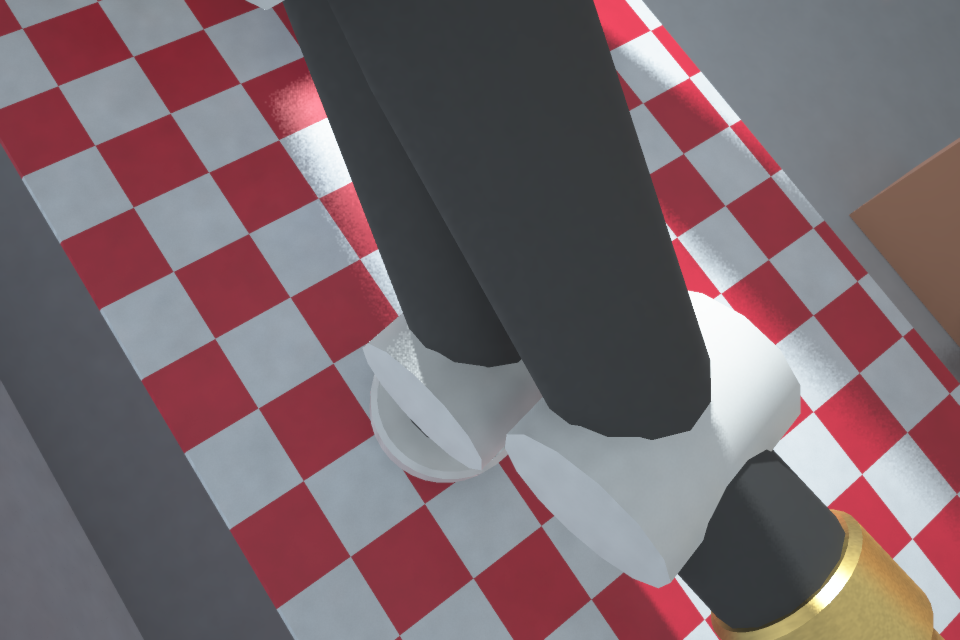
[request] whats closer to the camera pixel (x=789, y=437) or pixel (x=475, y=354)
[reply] Pixel (x=475, y=354)
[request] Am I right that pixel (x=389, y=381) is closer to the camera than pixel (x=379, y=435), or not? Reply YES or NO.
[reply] YES
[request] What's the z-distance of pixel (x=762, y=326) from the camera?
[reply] 0.519m
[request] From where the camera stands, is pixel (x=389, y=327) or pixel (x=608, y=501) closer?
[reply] Pixel (x=608, y=501)
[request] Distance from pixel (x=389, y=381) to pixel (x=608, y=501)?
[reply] 0.131m
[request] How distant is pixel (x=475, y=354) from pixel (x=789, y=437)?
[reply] 0.330m
